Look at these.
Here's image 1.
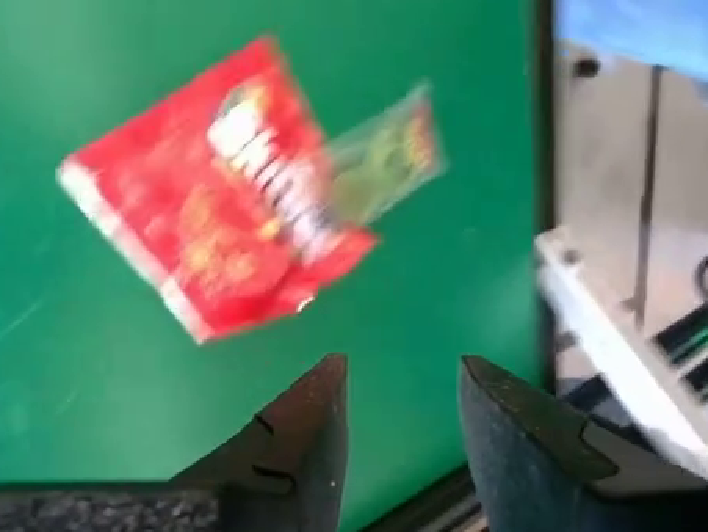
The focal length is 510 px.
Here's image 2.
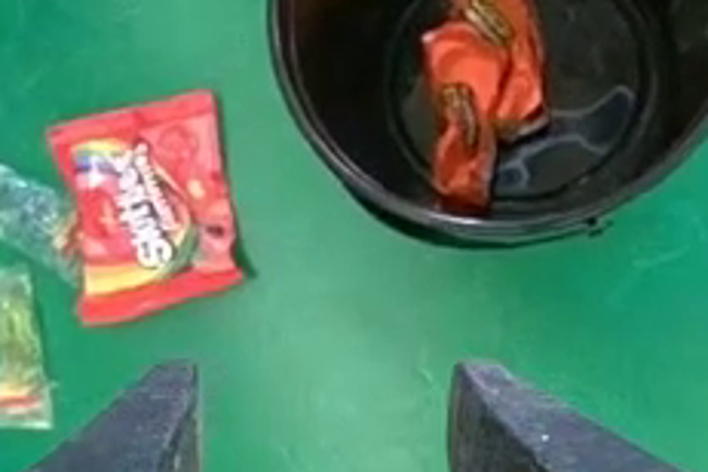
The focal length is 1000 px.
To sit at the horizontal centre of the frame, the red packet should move right.
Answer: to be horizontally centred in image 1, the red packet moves right.
